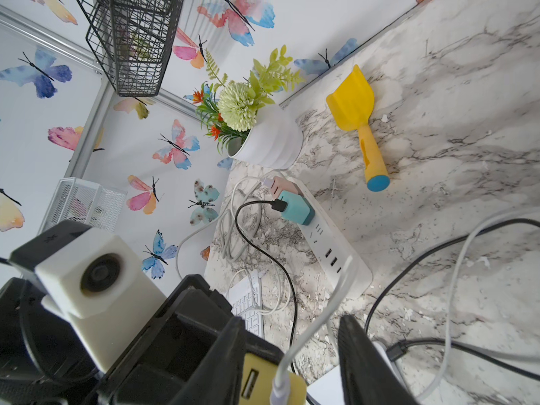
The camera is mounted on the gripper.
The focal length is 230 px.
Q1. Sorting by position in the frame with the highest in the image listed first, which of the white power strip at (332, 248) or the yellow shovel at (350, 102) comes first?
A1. the yellow shovel

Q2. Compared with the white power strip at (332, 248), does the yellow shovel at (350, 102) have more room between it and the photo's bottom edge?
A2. yes

